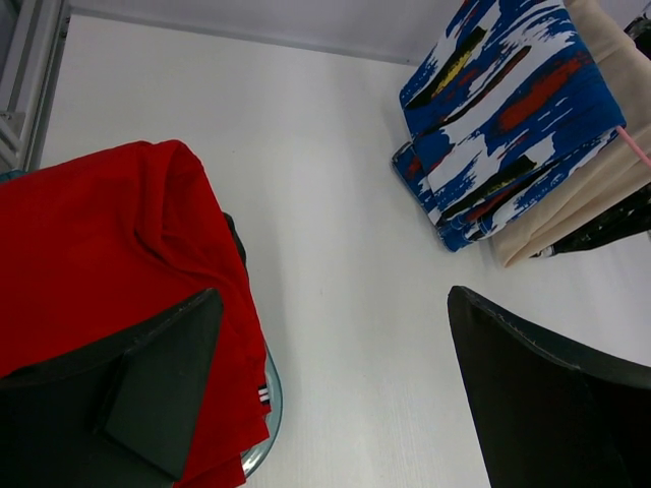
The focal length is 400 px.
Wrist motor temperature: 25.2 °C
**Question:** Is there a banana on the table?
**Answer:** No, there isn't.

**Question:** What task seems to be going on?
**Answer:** Handling or folding fabric items

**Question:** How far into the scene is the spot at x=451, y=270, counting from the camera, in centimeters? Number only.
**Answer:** 58.9

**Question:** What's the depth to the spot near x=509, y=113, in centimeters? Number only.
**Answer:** 43.0

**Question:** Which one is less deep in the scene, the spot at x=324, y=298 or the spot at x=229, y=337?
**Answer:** spot at x=229, y=337

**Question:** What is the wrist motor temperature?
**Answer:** The wrist motor temperature is 25.2 °C.

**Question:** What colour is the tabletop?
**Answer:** The tabletop is white.

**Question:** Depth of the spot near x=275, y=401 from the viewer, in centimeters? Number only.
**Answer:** 38.6

